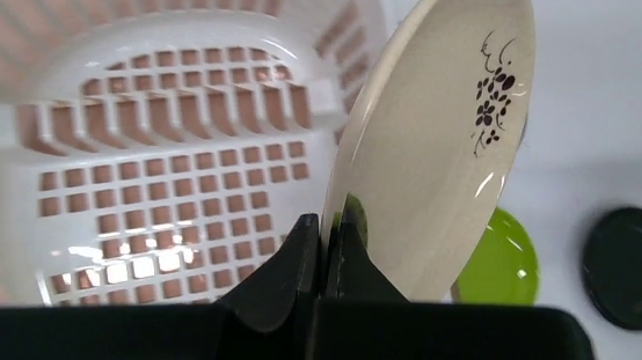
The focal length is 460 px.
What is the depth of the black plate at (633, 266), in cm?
54.5
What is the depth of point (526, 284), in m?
0.50
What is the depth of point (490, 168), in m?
0.23
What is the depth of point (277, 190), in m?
0.44
